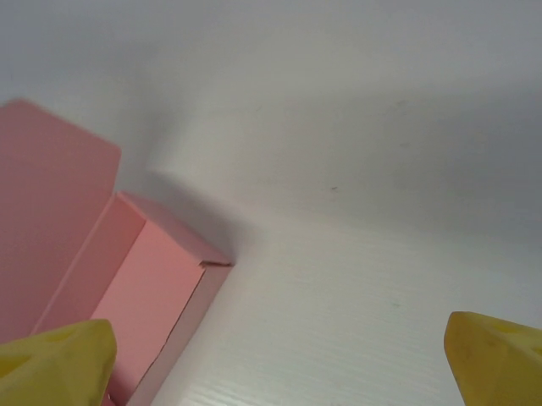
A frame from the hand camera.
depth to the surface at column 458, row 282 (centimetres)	18.4
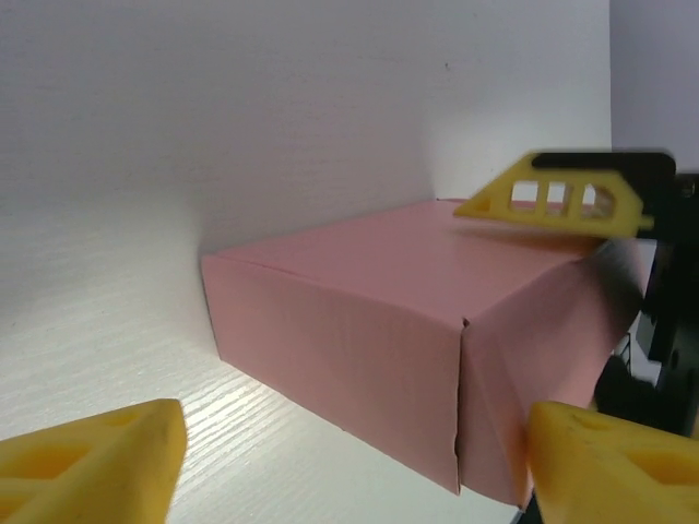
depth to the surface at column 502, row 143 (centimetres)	30.4
